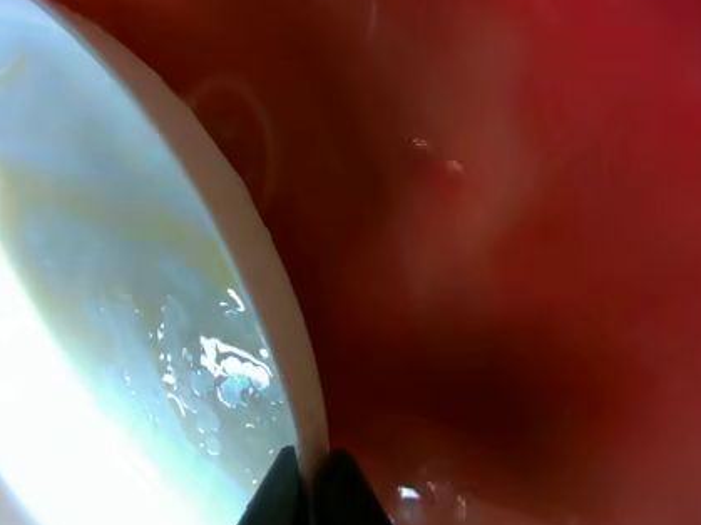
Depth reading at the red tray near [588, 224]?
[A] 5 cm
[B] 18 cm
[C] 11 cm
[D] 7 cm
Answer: [D] 7 cm
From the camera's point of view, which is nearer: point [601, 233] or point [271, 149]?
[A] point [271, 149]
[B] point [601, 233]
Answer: [B] point [601, 233]
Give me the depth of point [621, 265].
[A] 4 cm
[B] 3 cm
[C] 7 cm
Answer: [C] 7 cm
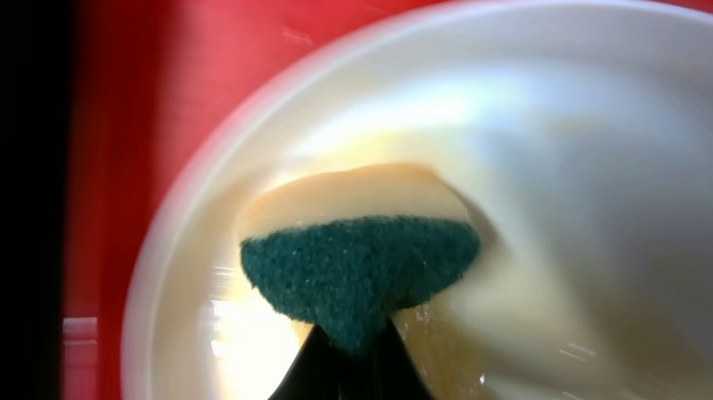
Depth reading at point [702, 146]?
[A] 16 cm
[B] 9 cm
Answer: [B] 9 cm
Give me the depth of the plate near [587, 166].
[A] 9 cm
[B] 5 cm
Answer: [A] 9 cm
